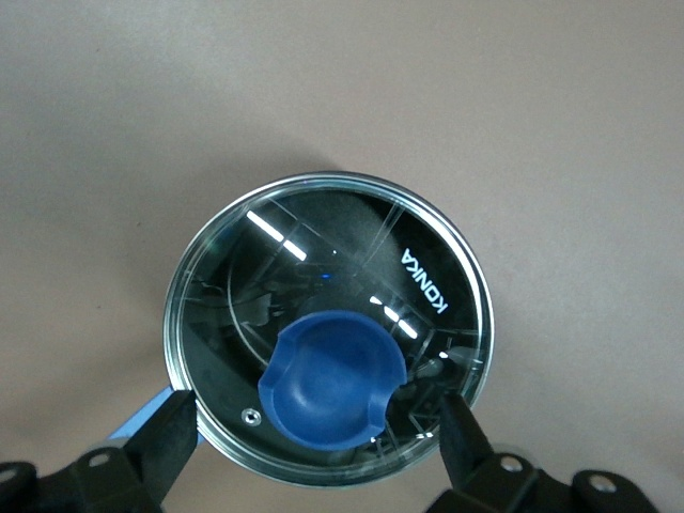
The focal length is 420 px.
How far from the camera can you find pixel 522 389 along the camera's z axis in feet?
1.041

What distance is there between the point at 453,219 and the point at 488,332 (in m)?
0.102

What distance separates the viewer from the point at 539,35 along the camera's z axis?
27.2cm

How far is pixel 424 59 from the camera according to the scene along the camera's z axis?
272 mm

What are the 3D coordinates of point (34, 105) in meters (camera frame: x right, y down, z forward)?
(-0.202, -0.101, 0.267)

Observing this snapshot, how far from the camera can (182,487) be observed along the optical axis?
0.319 metres

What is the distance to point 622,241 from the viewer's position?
0.984ft

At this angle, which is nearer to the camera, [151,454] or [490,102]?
[151,454]

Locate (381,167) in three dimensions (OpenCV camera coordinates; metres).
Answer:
(0.024, -0.064, 0.283)

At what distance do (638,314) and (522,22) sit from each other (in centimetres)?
22.7

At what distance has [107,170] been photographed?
0.276 meters

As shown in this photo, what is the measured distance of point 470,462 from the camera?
115 mm

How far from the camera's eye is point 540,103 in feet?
0.919

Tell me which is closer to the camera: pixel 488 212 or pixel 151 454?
pixel 151 454

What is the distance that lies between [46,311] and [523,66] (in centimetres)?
37.1

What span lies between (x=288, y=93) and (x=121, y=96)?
0.109 m

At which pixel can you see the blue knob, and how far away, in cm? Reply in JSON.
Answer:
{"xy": [333, 374], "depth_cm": 17.4}
